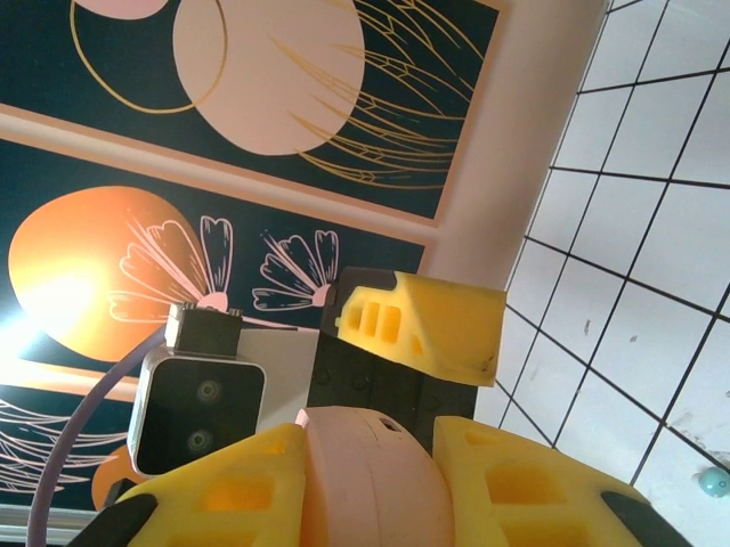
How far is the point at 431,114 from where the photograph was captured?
25.91 inches

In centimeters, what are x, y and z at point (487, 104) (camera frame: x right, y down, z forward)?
(18.1, -25.7, 66.2)

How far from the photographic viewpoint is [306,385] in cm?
18.8

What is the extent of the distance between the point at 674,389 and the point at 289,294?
19.68 inches

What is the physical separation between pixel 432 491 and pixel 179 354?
0.12 metres

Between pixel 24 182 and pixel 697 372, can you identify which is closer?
pixel 697 372

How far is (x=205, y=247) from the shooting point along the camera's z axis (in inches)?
25.80

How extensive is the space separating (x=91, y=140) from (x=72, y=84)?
2.75 inches

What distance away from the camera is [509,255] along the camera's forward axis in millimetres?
679

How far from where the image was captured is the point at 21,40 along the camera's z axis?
0.55 meters

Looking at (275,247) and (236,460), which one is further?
(275,247)

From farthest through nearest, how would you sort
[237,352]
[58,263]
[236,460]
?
[58,263]
[237,352]
[236,460]

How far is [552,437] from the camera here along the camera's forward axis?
0.50m

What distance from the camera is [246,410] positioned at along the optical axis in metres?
0.17

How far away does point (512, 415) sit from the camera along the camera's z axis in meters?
0.58

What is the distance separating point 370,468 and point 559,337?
1.670 feet

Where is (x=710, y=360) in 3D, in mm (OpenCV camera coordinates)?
(273, 65, 352)

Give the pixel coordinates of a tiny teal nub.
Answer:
(715, 482)
